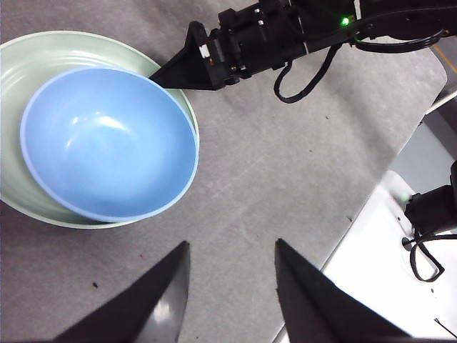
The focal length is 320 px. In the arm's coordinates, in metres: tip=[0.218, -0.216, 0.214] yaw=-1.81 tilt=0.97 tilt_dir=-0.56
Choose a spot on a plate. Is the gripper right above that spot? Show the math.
Plate: at (43, 53)
Going straight down, the gripper lands at: (140, 315)
Offset right in the image ~ -0.125 m
Offset up in the image ~ 0.205 m
Image right, in the arm's axes = (cos(yaw), sin(yaw)) = (cos(-1.81), sin(-1.81)) = (-0.237, -0.972)
Image up, in the arm's axes = (-sin(yaw), cos(yaw)) = (0.972, -0.237)
Move = offset right * image right + offset up * image up = -0.125 * (-0.237, -0.972) + 0.205 * (0.972, -0.237) = (0.229, 0.073) m
Goal = tip + move = (0.218, -0.216) + (0.229, 0.073) = (0.447, -0.143) m
Length of the move = sqrt(0.229**2 + 0.073**2) = 0.240 m
Lined up (within 0.02 m)? 0.240 >= 0.02, so no
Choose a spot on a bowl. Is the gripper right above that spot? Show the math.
Bowl: at (108, 142)
Going straight down, the gripper lands at: (140, 315)
Offset right in the image ~ -0.056 m
Offset up in the image ~ 0.144 m
Image right, in the arm's axes = (cos(yaw), sin(yaw)) = (cos(-1.81), sin(-1.81)) = (-0.237, -0.972)
Image up, in the arm's axes = (-sin(yaw), cos(yaw)) = (0.972, -0.237)
Move = offset right * image right + offset up * image up = -0.056 * (-0.237, -0.972) + 0.144 * (0.972, -0.237) = (0.153, 0.020) m
Goal = tip + move = (0.218, -0.216) + (0.153, 0.020) = (0.371, -0.196) m
Length of the move = sqrt(0.153**2 + 0.020**2) = 0.154 m
Lined up (within 0.02 m)? 0.154 >= 0.02, so no
